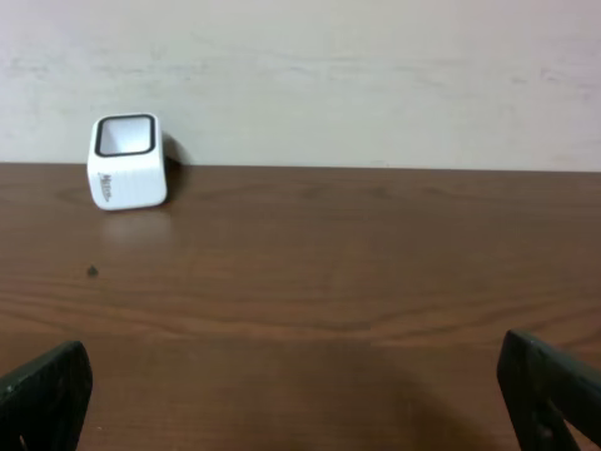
Q: Distance, point 97,340 to point 39,88?
(1) 0.677 m
(2) 0.423 m
A: 2
Q: Can you estimate how far point 332,138 is from point 242,417?
(1) 0.405 m
(2) 0.730 m
A: 1
Q: How far is point 332,138 from where the picture was taken?
(1) 0.305 m
(2) 0.572 m
A: 2
